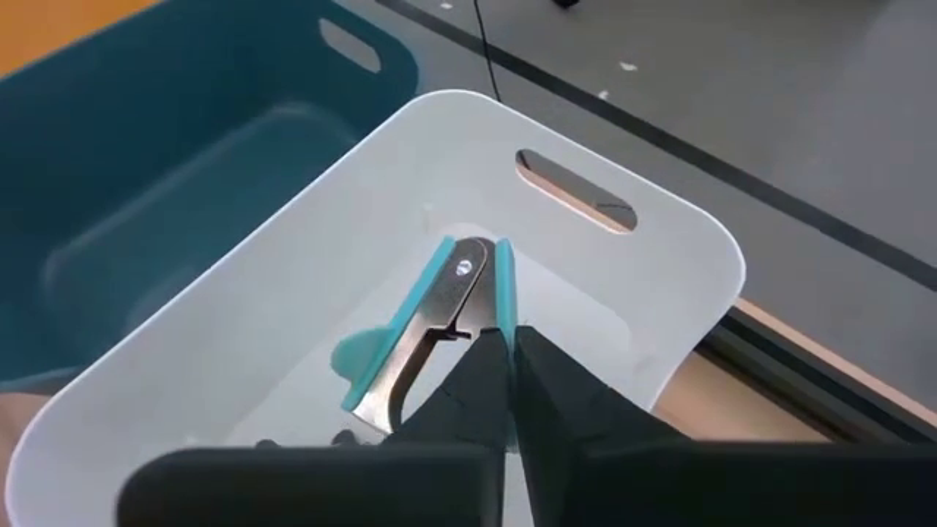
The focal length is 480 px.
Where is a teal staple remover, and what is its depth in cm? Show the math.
Position in the image: (460, 302)
Edge pixels: (357, 415), (513, 259)
Span in pixels = √((513 − 357)² + (415 − 259)²) = 221 px
True span ≈ 5.6 cm
Distance = focal length × true span / span in pixels = 480 × 5.6 / 221 = 12.2 cm
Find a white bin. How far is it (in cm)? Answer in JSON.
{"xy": [215, 378], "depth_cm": 17.7}
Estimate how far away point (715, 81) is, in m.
1.151
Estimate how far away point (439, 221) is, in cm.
24.7
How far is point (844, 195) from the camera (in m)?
0.963
